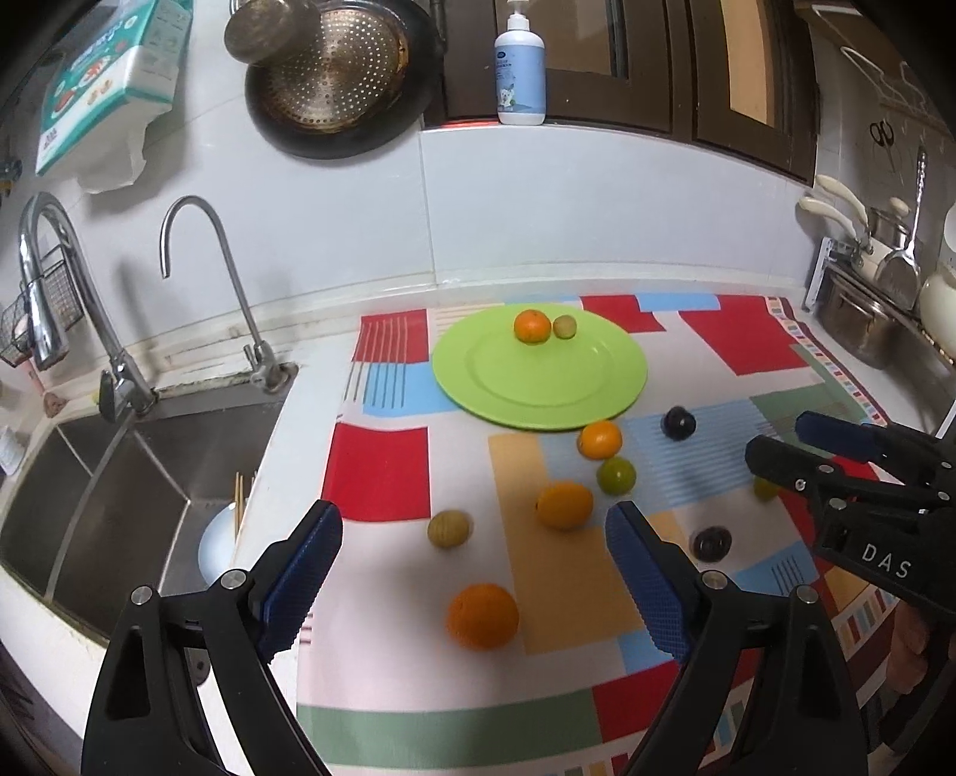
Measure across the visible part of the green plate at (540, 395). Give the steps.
Actual span ≈ 21.3 cm
Edge pixels: (432, 369), (648, 366)
Apparent span = sqrt((648 - 432)^2 + (369 - 366)^2) = 216 px
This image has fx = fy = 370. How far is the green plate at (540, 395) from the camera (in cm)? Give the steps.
Depth = focal length * actual span / apparent span = 370 * 21.3 / 216 = 36.5 cm
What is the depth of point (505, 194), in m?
0.384
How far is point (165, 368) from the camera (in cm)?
44.9
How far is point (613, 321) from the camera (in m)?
0.433
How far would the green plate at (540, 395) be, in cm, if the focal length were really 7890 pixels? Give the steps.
Depth = focal length * actual span / apparent span = 7890 * 21.3 / 216 = 778.0 cm
